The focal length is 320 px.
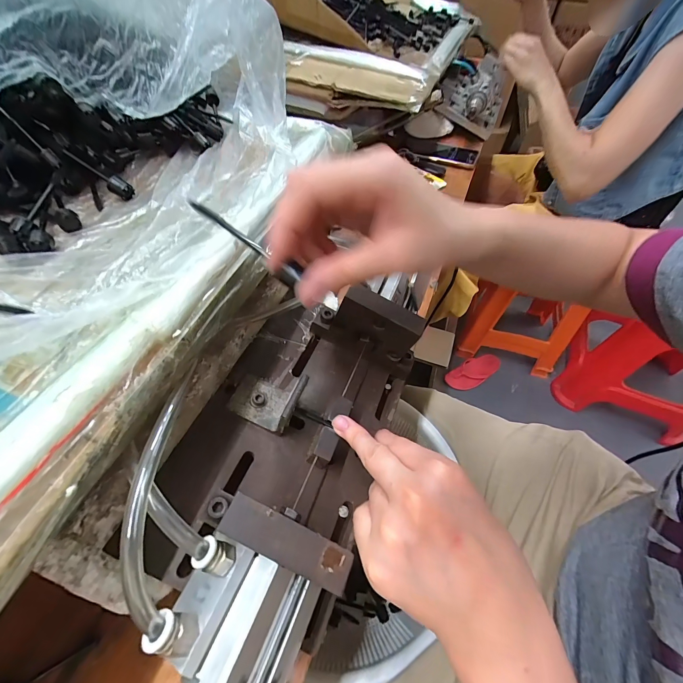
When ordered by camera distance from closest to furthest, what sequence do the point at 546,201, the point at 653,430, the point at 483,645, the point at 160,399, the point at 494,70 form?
the point at 483,645 < the point at 160,399 < the point at 546,201 < the point at 494,70 < the point at 653,430

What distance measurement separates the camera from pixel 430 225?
17.2 centimetres

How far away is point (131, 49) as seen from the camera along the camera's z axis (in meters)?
0.258

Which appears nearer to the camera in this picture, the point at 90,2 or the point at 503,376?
the point at 90,2

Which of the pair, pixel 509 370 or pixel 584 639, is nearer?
pixel 584 639

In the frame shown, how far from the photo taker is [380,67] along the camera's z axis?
0.567 m

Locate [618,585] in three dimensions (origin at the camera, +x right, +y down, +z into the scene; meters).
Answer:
(0.215, 0.190, 0.245)

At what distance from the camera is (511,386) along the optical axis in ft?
3.697

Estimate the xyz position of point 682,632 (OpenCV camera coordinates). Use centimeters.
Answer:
(18.6, 15.9, 17.2)

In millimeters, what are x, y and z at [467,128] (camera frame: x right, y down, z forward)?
(291, -493, 730)

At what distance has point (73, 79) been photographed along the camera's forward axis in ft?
0.855

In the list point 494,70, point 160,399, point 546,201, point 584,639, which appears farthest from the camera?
point 494,70

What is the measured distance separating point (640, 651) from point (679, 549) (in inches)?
3.41

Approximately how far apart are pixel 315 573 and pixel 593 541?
28.4cm

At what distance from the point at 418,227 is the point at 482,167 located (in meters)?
1.045

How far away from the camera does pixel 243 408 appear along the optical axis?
250 millimetres

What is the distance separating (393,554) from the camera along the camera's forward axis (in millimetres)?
147

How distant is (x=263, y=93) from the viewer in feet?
0.916

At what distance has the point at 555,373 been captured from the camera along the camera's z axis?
1120 millimetres

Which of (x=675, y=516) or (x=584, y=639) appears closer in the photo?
(x=675, y=516)

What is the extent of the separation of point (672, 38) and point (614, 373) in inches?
31.82

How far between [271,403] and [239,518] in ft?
0.349

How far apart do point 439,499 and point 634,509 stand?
0.905ft
